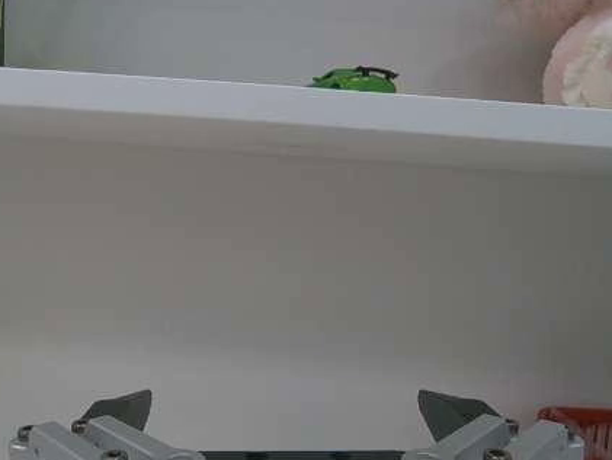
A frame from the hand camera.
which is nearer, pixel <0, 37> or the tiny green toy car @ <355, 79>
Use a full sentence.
Out of pixel <0, 37> and the tiny green toy car @ <355, 79>, closest to the camera is the tiny green toy car @ <355, 79>.
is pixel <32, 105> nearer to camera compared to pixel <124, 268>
yes
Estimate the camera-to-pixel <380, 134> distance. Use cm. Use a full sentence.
In this image, the depth of pixel <380, 134> is roughly 29.9 centimeters.
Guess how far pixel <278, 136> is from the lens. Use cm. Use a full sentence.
Pixel <278, 136> has a depth from the camera of 34.3 centimeters.
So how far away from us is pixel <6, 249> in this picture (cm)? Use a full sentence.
Pixel <6, 249> appears at a camera distance of 50.8 centimeters.
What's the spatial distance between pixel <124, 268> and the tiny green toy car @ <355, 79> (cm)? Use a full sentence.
The 3D distance between pixel <124, 268> and the tiny green toy car @ <355, 79> comes to 29.1 centimeters.
